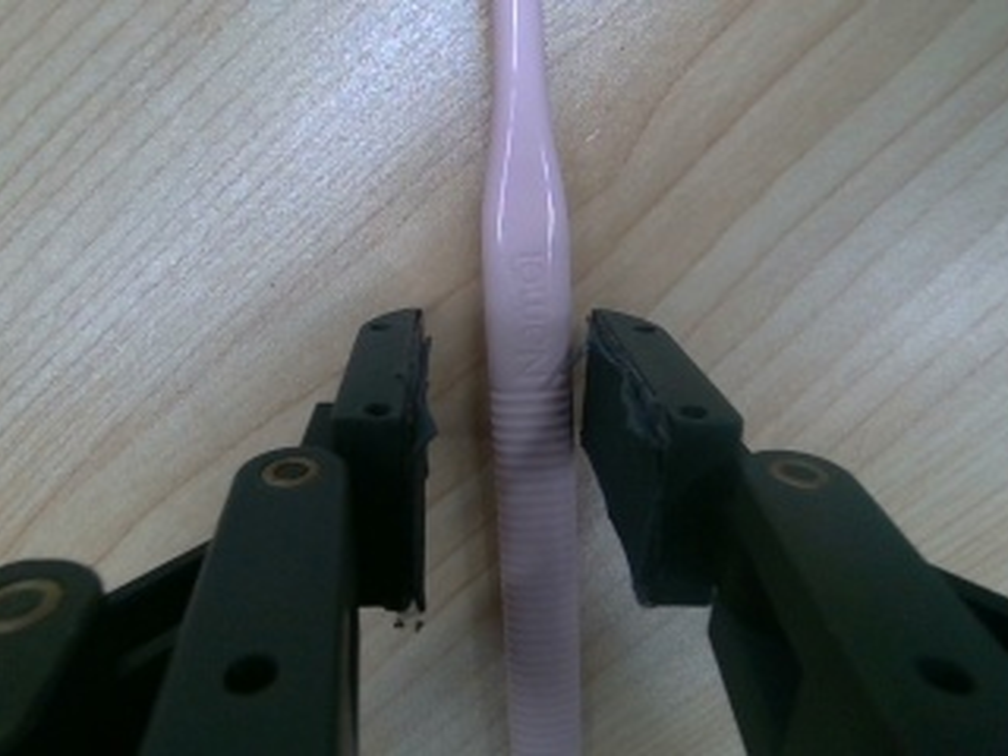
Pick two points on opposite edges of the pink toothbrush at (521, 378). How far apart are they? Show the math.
True span ≈ 1.1 cm
Edges: (488, 379), (567, 377)
Apparent span = √((567 − 488)² + (379 − 377)²) = 79 px
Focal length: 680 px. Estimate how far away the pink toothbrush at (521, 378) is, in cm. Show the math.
Depth = focal length × true span ÷ apparent span = 680 × 1.1 ÷ 79 = 9.5 cm
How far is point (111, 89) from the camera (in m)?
0.10
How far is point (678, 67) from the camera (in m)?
0.10
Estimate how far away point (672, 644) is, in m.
0.12
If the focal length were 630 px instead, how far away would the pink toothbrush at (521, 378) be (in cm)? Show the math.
Depth = focal length × true span ÷ apparent span = 630 × 1.1 ÷ 79 = 8.8 cm
